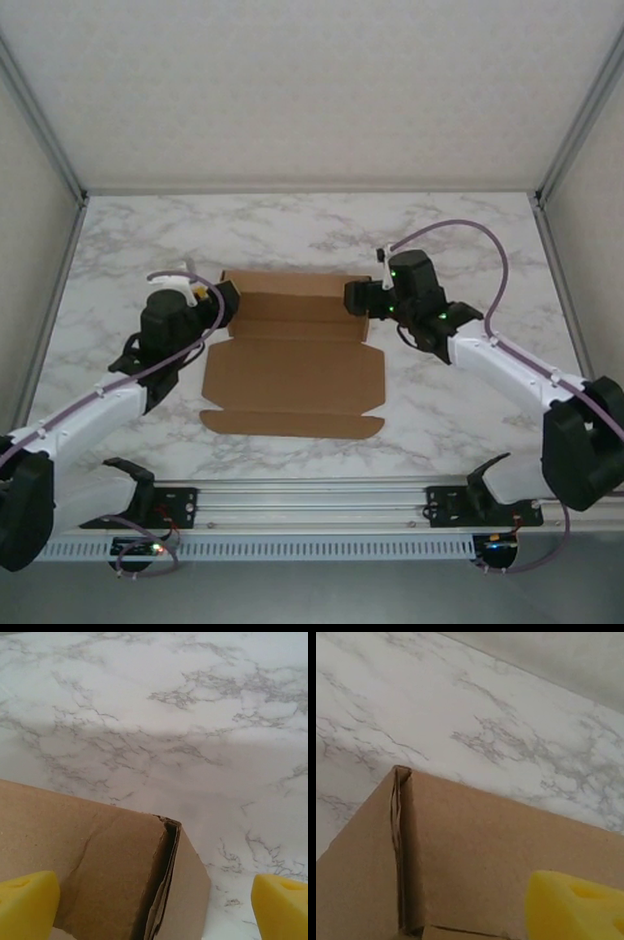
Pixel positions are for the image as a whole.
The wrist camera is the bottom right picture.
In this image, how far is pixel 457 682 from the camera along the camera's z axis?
470 mm

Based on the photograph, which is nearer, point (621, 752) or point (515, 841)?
point (515, 841)

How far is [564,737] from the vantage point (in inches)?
21.71

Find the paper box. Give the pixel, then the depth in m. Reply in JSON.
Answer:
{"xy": [482, 858], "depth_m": 0.119}

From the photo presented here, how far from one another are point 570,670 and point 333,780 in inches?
18.37

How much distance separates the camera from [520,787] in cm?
43.7

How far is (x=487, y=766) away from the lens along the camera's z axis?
0.421 m

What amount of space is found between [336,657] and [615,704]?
19.73 inches

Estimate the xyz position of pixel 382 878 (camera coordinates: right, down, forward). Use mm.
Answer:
(-24, 25, 111)

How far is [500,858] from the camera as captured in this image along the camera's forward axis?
4.87 inches

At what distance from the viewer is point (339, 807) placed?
0.289m

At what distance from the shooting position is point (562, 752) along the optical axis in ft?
1.727

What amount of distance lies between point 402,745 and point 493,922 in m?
0.274

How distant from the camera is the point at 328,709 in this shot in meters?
0.329

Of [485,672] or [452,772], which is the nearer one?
[452,772]

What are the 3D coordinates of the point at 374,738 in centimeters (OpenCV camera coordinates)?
(-8.3, -4.2, 34.6)

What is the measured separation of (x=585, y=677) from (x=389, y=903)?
62.7cm
